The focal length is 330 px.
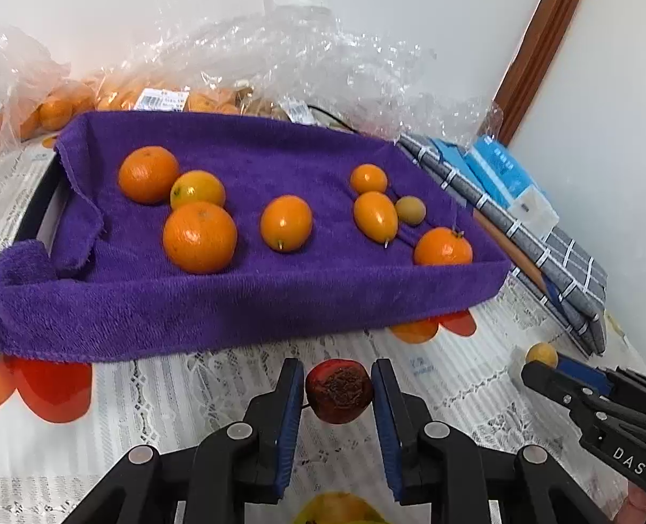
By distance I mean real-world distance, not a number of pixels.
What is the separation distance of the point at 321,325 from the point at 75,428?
0.414 feet

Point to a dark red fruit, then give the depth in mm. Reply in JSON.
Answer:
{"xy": [339, 391], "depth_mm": 106}

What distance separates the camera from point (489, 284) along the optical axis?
23.0 cm

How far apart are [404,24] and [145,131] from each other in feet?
1.419

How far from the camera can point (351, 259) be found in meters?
0.222

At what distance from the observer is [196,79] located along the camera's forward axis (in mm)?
314

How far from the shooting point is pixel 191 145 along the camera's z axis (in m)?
0.260

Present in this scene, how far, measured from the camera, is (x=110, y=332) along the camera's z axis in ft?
0.358

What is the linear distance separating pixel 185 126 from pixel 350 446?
272 mm

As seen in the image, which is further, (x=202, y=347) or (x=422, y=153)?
(x=422, y=153)

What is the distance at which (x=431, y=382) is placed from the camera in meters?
0.171

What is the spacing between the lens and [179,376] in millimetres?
127

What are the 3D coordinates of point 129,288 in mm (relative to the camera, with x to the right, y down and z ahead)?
(-73, 9, 108)

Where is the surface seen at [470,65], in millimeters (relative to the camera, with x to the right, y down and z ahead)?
(285, -394, 518)

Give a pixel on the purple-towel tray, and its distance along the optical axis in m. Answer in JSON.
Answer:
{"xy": [235, 298], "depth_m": 0.130}

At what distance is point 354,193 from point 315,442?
8.53 inches

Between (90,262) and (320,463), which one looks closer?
(320,463)

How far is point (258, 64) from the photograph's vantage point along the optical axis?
0.354m

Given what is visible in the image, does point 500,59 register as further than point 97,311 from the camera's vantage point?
Yes
